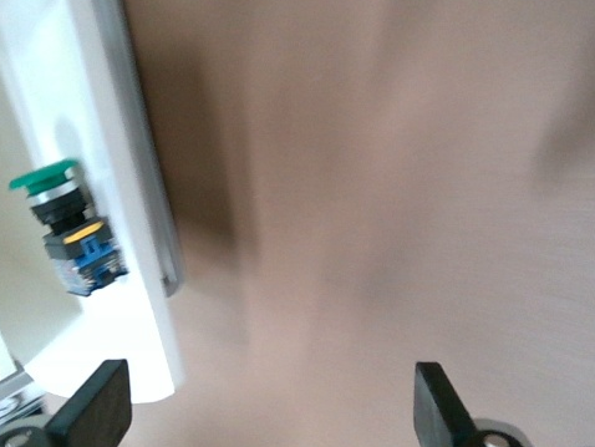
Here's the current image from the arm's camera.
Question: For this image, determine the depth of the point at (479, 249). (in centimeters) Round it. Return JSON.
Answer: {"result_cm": 22}

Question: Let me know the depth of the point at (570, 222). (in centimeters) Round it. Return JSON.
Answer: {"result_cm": 19}

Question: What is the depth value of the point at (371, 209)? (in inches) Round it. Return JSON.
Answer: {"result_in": 10}

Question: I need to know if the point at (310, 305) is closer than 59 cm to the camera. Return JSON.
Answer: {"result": true}

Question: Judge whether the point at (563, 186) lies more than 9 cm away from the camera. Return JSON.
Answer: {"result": true}

